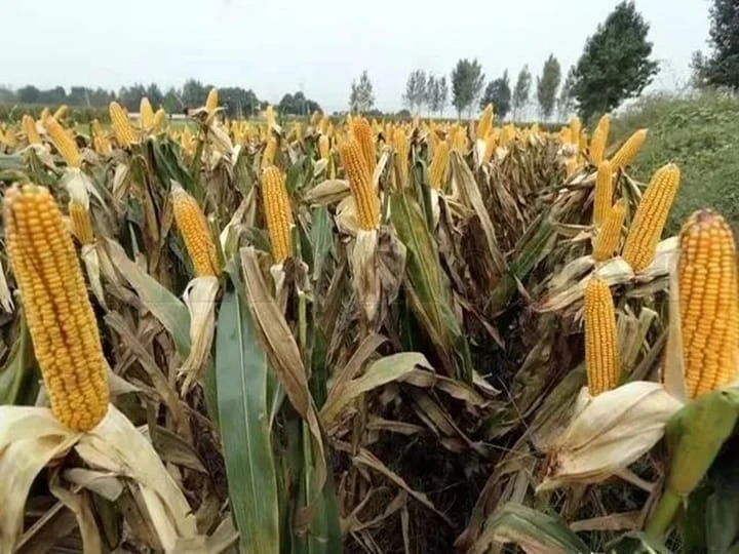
From where the picture was taken, the yellow corn cob near x=708, y=303 is about 97.2 centimeters away.
The picture puts point x=267, y=326 at a depth of 98.9 centimeters.
Point x=466, y=467 sits 105.1 centimeters from the camera.
